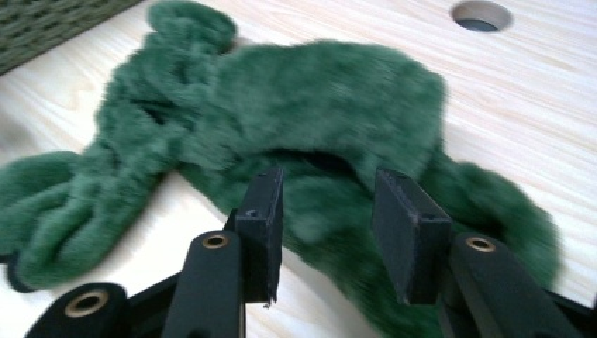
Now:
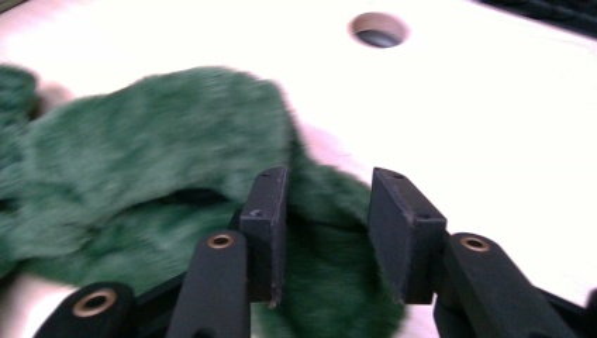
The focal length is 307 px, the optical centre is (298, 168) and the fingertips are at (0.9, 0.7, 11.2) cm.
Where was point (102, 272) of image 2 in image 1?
[232, 197]
